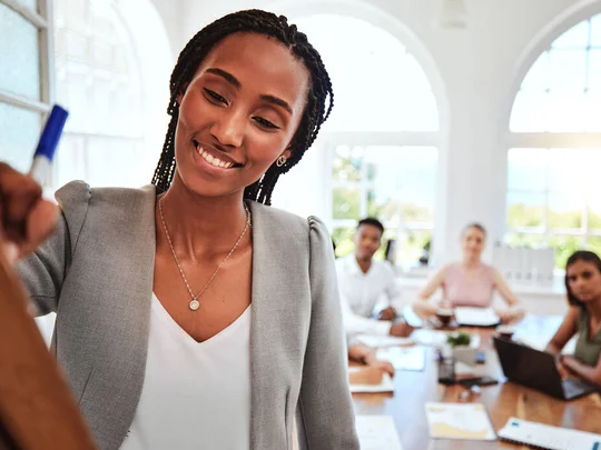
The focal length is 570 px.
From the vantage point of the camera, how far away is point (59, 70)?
310 centimetres

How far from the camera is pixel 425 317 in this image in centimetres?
362

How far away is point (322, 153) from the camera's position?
5.33 metres

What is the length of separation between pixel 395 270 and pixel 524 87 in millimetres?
1985

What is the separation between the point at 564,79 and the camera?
4.89m

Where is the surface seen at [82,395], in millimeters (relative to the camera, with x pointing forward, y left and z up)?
(751, 287, -224)

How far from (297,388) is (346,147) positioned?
456cm

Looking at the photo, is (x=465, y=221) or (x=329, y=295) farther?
(x=465, y=221)

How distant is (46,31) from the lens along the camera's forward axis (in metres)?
1.81

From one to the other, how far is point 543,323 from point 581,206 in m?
1.72

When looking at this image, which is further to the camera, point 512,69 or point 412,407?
point 512,69

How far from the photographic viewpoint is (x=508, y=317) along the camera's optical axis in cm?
358

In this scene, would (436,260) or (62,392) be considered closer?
(62,392)

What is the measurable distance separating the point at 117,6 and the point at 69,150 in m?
1.25

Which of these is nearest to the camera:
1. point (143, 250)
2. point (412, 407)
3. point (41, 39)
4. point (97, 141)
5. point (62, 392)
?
point (62, 392)

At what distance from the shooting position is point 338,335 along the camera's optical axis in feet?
3.04

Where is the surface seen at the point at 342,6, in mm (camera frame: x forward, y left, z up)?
(4886, -362, 1899)

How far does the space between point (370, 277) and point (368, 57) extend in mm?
2210

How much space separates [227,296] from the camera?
2.90 feet

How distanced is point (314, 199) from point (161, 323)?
15.1 ft

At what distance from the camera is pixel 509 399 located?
87.1 inches

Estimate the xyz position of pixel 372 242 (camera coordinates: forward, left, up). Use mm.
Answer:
(3839, -489, -121)

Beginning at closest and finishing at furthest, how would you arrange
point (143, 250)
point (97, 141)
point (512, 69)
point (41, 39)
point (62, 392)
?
1. point (62, 392)
2. point (143, 250)
3. point (41, 39)
4. point (97, 141)
5. point (512, 69)
